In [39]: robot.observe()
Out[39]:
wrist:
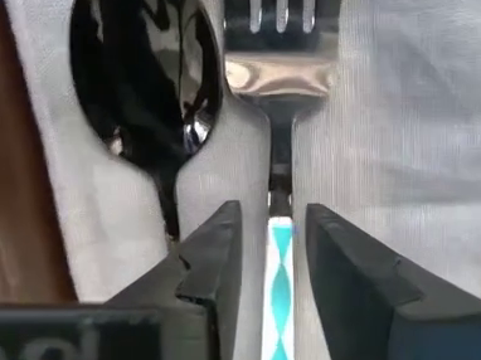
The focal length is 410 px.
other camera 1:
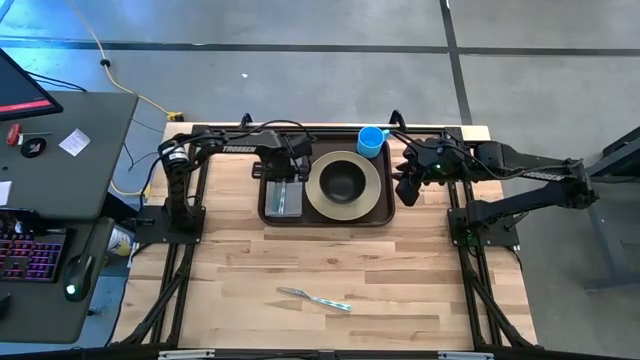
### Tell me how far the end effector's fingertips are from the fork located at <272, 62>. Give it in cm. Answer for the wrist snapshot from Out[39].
approx 4.3 cm

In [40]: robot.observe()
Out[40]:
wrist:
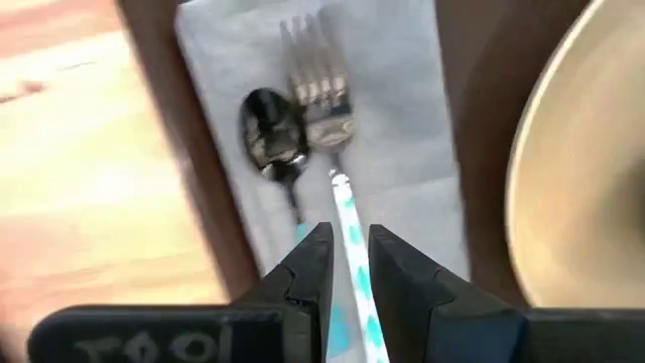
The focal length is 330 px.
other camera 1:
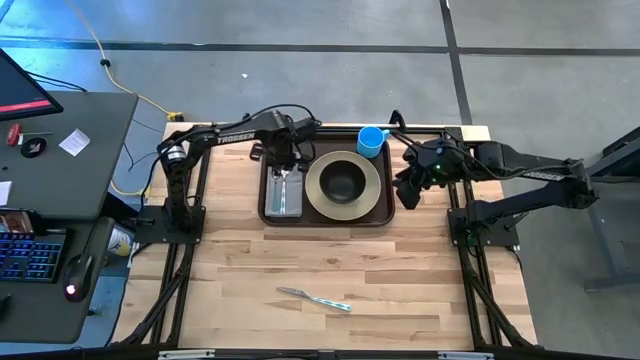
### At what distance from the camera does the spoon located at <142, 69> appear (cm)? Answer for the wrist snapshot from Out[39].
Roughly 9.4 cm from the viewpoint.

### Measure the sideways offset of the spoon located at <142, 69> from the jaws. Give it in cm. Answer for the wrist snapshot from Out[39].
3.3 cm to the left.

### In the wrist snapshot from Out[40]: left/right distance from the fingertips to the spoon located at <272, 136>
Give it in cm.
That's 3.6 cm to the left.

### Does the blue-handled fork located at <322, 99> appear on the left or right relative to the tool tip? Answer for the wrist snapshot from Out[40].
Left, I think.

